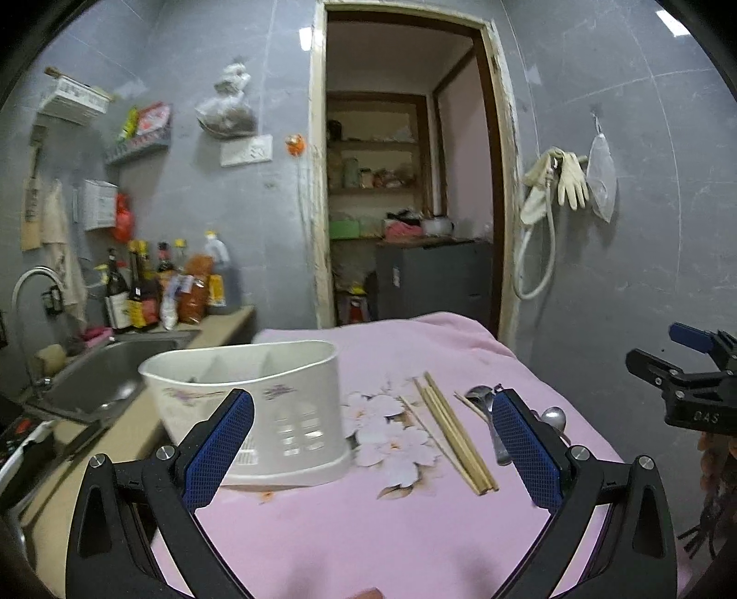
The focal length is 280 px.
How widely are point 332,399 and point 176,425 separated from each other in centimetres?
15.1

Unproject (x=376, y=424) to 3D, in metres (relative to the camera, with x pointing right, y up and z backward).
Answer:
(0.007, -0.136, -0.319)

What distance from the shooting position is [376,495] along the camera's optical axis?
0.217 m

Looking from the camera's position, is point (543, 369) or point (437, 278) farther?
point (437, 278)

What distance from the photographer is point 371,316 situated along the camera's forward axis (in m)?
1.963

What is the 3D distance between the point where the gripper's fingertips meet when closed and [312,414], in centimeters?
11.0

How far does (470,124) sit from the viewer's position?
133.2 cm

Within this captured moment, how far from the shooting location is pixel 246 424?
0.320 ft

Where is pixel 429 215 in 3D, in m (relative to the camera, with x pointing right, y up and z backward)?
(0.452, 0.718, -2.029)

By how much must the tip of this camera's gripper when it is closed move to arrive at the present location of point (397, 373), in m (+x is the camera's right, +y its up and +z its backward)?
(0.042, -0.063, -0.302)

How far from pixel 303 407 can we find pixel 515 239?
99.7cm

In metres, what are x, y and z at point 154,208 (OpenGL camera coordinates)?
(-0.746, 0.351, -0.717)

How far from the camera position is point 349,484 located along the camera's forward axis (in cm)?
23.2

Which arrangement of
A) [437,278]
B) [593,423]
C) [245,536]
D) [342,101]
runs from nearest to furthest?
[245,536] < [593,423] < [437,278] < [342,101]

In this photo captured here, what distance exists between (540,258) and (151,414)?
1233mm

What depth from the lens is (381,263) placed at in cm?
161.9

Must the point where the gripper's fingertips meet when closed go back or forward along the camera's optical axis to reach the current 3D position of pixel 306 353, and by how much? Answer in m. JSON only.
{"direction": "forward", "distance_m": 0.125}

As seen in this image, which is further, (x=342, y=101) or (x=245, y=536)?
(x=342, y=101)

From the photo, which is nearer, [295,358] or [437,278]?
[295,358]

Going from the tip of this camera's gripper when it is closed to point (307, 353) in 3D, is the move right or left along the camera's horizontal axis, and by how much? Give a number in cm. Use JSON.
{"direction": "left", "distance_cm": 5.7}

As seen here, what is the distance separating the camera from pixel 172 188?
712 millimetres

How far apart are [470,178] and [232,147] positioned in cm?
132.8

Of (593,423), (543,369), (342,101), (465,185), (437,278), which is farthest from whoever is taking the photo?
(342,101)

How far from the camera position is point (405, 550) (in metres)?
0.159

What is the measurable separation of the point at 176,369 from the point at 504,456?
351 mm

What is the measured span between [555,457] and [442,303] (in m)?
1.330

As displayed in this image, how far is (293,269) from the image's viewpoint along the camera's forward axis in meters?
0.862
